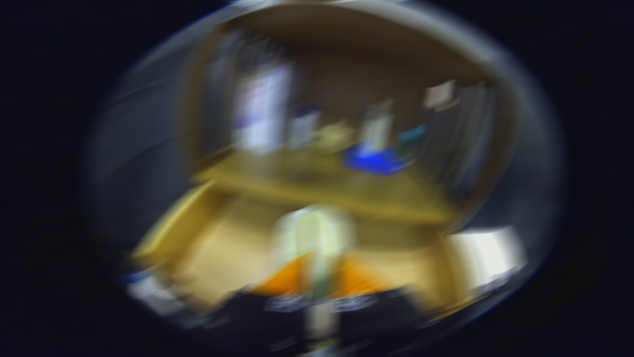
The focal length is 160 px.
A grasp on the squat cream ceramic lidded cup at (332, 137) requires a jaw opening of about 80 millimetres.
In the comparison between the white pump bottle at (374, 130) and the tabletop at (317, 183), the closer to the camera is the tabletop.
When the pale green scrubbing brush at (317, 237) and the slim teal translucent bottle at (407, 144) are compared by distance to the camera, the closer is the pale green scrubbing brush.
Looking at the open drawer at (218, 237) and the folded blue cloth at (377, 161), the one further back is the folded blue cloth.
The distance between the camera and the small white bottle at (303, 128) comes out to 389 millimetres.
